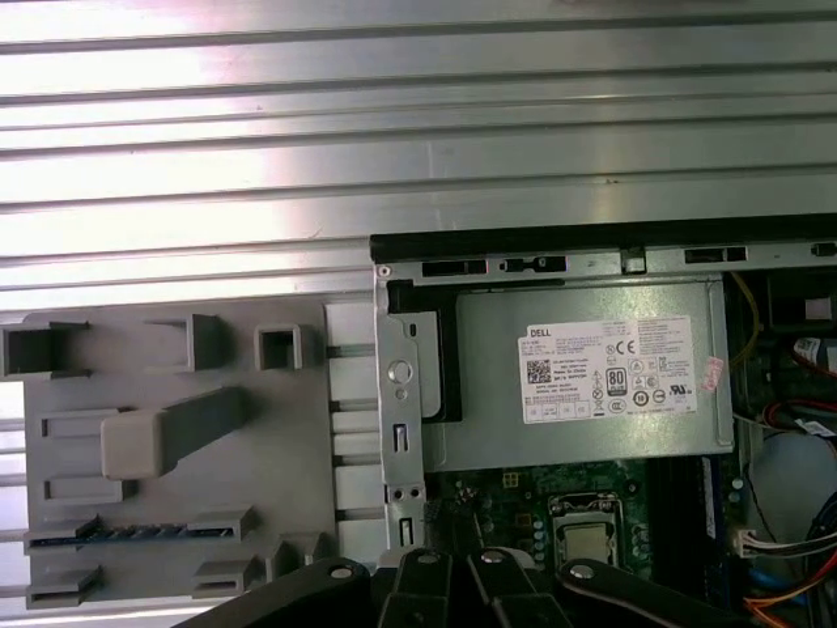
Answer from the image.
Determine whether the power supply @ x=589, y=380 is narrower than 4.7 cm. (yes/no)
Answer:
No.
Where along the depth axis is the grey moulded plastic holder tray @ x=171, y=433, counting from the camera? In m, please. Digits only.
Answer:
0.248
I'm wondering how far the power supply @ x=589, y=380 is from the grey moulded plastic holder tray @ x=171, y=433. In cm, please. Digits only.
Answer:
19.6
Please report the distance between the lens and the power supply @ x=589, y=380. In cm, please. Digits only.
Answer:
22.5
